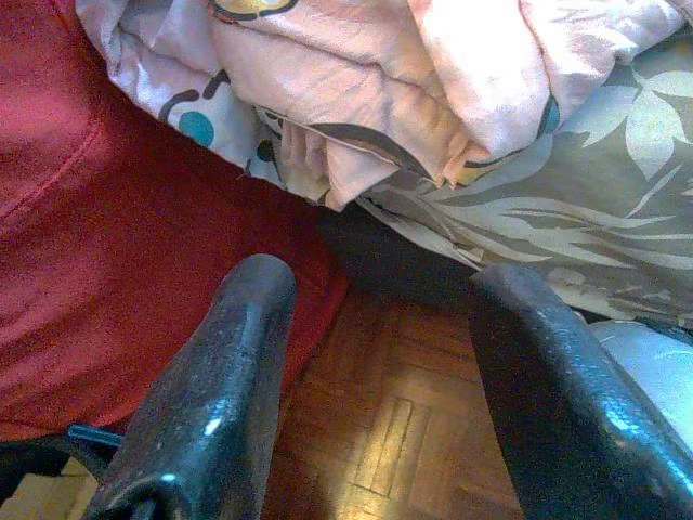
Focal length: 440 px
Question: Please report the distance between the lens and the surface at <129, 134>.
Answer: It's about 12.8 inches away.

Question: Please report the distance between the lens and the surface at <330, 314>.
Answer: It's about 24.2 inches away.

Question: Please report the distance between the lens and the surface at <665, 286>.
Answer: It's about 12.5 inches away.

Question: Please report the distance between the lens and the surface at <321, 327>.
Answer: It's about 23.9 inches away.

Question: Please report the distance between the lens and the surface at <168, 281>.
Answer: It's about 15.7 inches away.

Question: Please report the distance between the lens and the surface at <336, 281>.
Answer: It's about 24.2 inches away.

